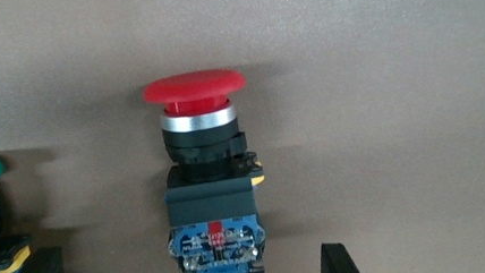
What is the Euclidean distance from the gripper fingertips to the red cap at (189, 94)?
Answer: about 6.0 cm
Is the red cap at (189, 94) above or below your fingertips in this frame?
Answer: above
